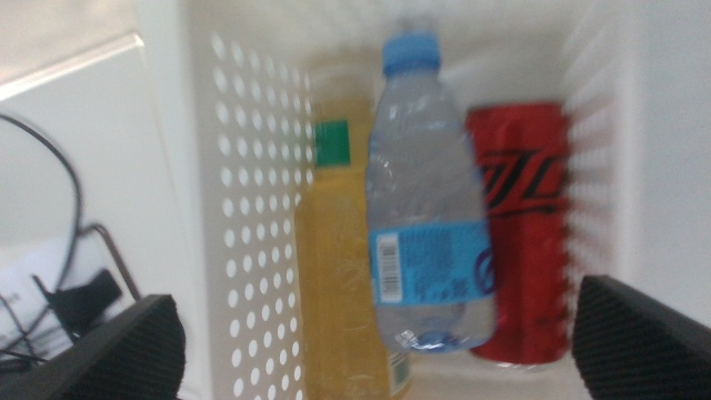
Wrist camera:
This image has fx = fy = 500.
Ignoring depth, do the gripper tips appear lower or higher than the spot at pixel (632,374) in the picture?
higher
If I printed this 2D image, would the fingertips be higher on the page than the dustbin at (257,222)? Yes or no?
no
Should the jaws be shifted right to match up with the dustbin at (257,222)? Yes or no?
no
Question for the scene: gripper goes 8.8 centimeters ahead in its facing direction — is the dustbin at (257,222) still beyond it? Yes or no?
yes
